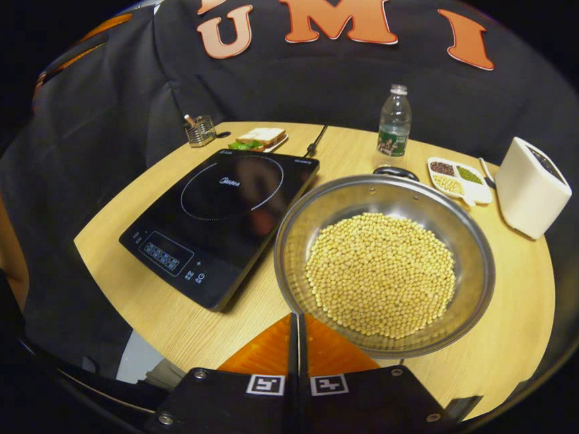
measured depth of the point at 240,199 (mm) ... 293
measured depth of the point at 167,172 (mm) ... 460
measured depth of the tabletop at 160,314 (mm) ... 211
